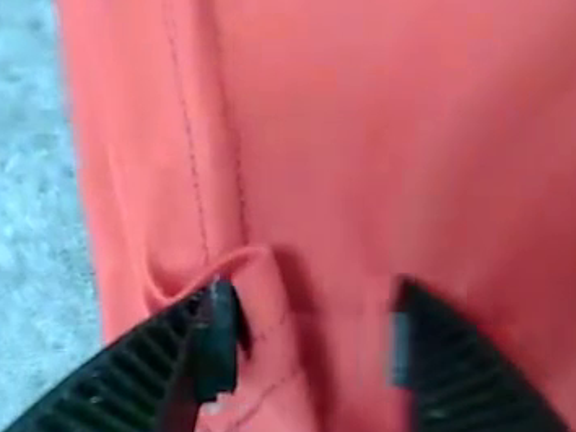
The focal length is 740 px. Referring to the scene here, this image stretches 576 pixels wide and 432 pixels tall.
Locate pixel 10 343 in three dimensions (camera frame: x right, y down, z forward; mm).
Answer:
(-54, 25, 144)

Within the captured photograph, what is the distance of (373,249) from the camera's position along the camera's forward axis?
13.6cm

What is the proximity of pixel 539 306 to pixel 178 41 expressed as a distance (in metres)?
0.081

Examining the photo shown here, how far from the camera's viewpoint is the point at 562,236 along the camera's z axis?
135 mm

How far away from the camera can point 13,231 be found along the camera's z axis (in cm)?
13.5

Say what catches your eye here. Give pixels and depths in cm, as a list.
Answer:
- red shirt (462, 98): 12.6 cm

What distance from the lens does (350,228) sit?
0.443ft

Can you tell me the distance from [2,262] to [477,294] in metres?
0.089

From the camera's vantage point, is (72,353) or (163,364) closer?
(163,364)

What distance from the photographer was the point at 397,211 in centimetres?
13.4

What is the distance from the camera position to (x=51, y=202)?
13.3cm

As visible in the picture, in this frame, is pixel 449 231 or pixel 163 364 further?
pixel 449 231

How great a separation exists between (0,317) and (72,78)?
5.0cm

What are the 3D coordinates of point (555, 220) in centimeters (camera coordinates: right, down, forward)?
(4.8, 0.1, 13.4)

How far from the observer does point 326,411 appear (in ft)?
0.474

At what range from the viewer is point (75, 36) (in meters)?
0.121

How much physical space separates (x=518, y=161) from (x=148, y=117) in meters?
0.065
